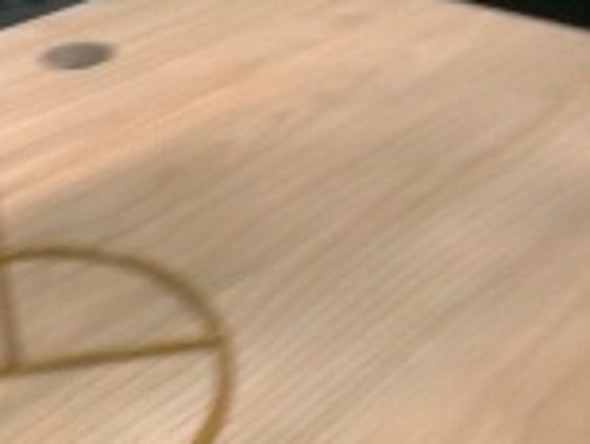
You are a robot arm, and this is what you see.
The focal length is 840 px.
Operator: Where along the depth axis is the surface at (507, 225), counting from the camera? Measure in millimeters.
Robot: 402 millimeters
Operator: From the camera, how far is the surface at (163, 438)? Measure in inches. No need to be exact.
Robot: 11 inches
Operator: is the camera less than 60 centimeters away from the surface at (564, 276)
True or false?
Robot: true
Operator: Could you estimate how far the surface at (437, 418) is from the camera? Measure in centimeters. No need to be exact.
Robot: 30 centimeters
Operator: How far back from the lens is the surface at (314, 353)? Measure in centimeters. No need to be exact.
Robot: 32 centimeters
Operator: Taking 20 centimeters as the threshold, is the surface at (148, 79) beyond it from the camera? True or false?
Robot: true
